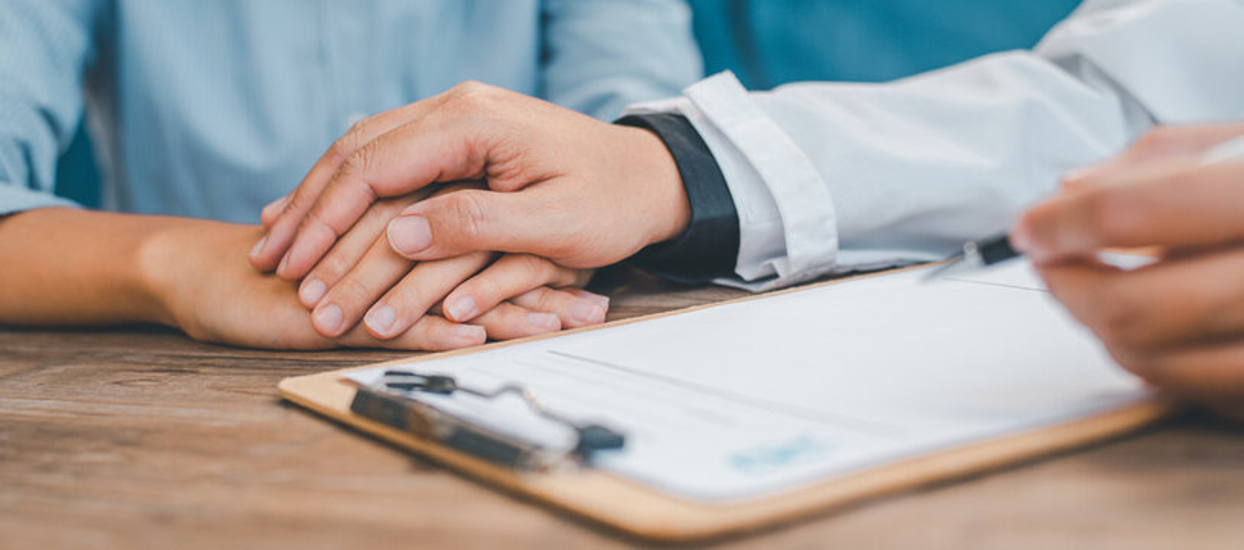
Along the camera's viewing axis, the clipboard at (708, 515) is 36.5 cm out.
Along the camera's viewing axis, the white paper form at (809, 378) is 46.7 cm out.
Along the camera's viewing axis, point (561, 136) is 67.4 cm out.
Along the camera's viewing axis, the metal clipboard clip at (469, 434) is 41.4 cm out.
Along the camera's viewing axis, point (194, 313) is 68.1 cm out.
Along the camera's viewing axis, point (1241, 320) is 40.2 cm out.
